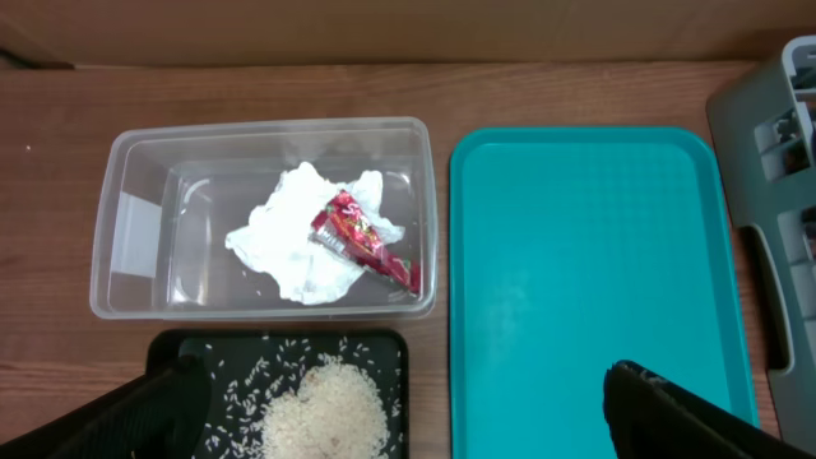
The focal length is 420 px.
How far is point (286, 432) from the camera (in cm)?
43.3
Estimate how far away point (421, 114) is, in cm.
51.5
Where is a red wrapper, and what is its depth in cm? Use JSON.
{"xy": [344, 233], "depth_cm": 42.9}
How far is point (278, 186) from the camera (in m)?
0.468
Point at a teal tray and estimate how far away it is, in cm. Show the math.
Position in the image: (593, 282)
Endpoints: (451, 295), (735, 289)
Apparent size = sqrt((735 - 451)^2 + (295 - 289)^2) = 284 px
True size: about 30.3 cm
Distance from the camera = focal length * true size / apparent size = 420 * 30.3 / 284 = 44.8 cm
